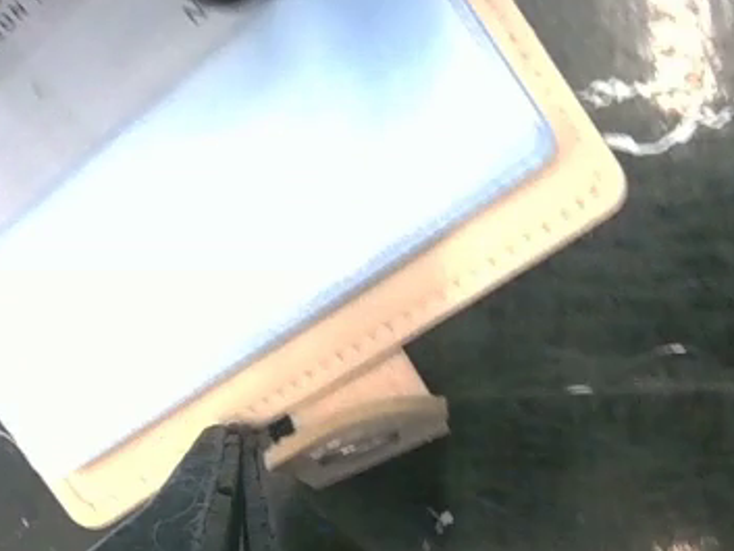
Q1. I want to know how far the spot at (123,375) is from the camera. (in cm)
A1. Roughly 14.4 cm.

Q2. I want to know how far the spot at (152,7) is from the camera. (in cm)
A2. Roughly 12.9 cm.

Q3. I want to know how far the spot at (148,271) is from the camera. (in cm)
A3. Roughly 14.0 cm.

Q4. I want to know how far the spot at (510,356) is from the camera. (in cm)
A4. Roughly 14.3 cm.

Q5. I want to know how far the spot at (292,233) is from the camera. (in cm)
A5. Roughly 13.6 cm.

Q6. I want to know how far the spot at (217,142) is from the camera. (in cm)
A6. Roughly 13.5 cm.

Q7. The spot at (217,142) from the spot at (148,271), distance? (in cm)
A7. The distance is about 2.3 cm.

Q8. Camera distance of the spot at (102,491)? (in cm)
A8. About 14.9 cm from the camera.

